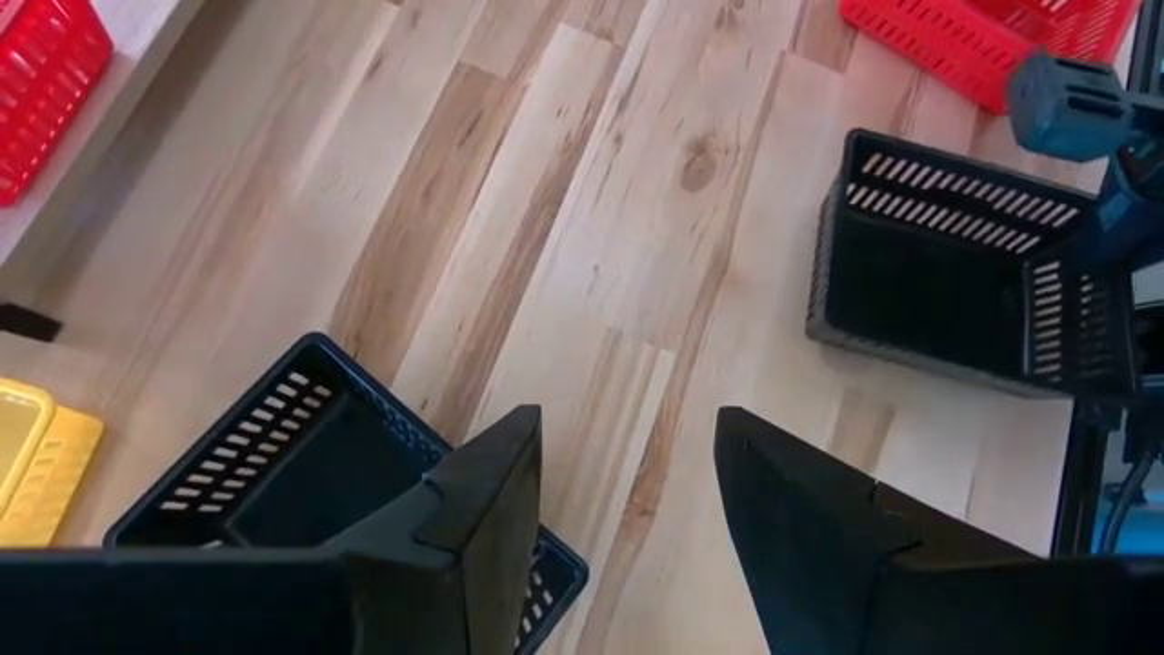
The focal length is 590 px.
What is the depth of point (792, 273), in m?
0.338
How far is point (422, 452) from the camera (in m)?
0.280
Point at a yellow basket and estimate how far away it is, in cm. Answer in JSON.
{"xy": [50, 435], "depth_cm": 23.5}
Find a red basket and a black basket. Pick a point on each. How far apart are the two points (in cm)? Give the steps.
Red basket: pixel (55, 37), depth ≈ 23.7 cm
Black basket: pixel (955, 293), depth ≈ 34.7 cm
Difference in the image plane ≈ 44.4 cm
Depth difference = 34.7 - 23.7 = 11.0 cm
Distance = √(difference in the image plane² + depth difference²) = √(44.4² + 11.0²) = 45.7 cm
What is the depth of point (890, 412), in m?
0.328
